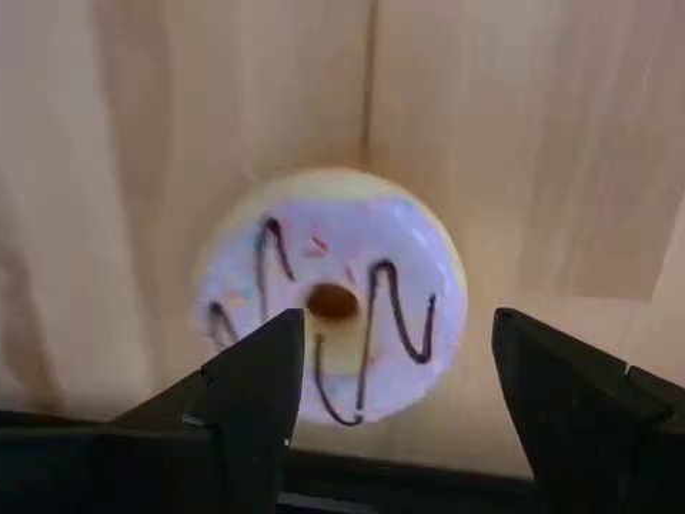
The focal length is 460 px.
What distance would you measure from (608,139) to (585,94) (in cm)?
1.5

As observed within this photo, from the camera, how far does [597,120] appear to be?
12.7 centimetres

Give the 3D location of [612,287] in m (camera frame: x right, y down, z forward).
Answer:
(0.088, 0.010, 0.147)

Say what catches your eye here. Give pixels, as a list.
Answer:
- lilac-white sprinkled donut [333, 293]

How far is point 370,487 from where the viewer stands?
0.18 metres

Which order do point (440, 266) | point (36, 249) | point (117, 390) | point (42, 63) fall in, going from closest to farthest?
point (440, 266)
point (42, 63)
point (36, 249)
point (117, 390)

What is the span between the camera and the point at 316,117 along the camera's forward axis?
0.458 ft

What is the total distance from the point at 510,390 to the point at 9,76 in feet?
0.57

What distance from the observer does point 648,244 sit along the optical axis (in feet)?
0.46

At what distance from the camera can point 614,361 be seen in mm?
77

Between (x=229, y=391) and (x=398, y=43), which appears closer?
(x=229, y=391)

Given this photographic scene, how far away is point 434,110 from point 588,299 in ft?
0.26

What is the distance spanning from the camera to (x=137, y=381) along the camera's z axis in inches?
7.73

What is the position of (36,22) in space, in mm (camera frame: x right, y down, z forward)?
(-91, -70, 141)

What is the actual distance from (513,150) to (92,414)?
204mm

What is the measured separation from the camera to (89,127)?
0.501ft

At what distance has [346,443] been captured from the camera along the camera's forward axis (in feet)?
0.63

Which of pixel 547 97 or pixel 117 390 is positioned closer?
pixel 547 97
